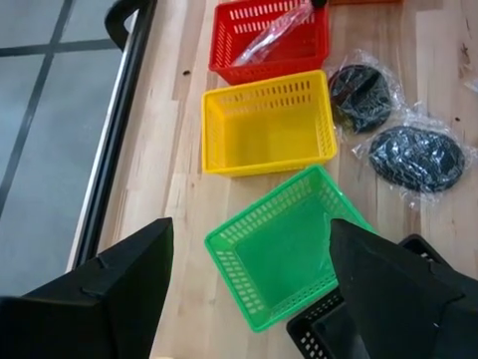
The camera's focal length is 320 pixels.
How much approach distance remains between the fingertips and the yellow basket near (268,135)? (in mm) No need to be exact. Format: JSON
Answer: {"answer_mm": 330}
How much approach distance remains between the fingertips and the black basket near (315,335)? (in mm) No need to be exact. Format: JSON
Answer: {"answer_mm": 170}
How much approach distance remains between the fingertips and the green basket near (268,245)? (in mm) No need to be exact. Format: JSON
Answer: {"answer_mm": 243}
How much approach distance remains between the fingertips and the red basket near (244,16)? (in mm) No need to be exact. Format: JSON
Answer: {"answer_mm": 421}
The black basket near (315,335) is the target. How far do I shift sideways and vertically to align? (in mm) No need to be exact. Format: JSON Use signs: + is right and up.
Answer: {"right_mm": 87, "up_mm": -213}
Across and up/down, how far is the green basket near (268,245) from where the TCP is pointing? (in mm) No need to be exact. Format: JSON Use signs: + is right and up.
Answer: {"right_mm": 43, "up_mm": -147}
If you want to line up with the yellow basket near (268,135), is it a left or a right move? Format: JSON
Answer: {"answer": "right"}
